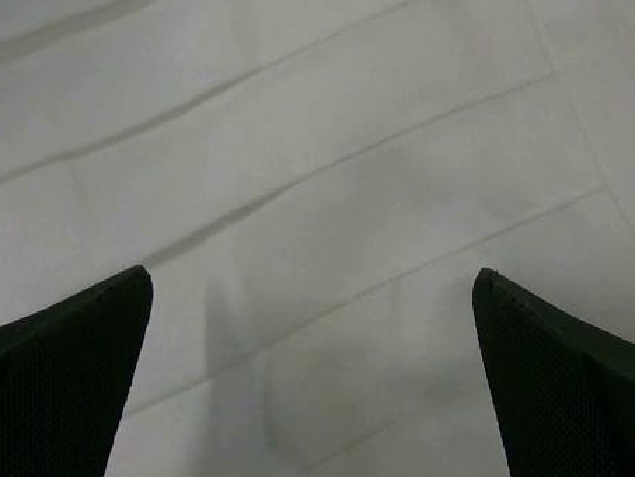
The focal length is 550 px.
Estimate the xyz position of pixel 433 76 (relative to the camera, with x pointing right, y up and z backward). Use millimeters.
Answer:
(35, 49, -163)

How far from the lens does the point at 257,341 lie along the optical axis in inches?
7.06

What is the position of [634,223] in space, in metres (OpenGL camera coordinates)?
(0.085, 0.004, -0.144)

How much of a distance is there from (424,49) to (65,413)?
134mm

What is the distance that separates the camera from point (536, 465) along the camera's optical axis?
104 millimetres

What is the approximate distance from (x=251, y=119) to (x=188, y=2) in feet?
0.171

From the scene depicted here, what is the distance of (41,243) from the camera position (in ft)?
0.694

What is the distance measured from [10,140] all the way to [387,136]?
154mm

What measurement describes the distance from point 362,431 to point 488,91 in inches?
4.23

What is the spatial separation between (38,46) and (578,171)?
0.204m

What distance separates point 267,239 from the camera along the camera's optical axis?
179 millimetres

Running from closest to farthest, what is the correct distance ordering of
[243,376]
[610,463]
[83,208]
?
[610,463], [243,376], [83,208]

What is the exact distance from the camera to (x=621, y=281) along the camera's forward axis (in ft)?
0.476

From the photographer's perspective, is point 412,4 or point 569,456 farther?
point 412,4

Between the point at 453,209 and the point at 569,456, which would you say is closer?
the point at 569,456

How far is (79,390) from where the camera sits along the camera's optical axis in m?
0.110

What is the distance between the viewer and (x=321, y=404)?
17.2 centimetres

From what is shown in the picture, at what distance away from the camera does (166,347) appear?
0.191m

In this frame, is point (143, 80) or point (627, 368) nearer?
point (627, 368)

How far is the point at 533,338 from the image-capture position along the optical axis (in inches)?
4.10

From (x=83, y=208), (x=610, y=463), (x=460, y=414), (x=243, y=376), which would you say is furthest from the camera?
(x=83, y=208)

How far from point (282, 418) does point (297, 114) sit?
0.097m

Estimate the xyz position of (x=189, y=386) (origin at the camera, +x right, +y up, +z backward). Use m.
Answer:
(-0.043, -0.049, -0.188)
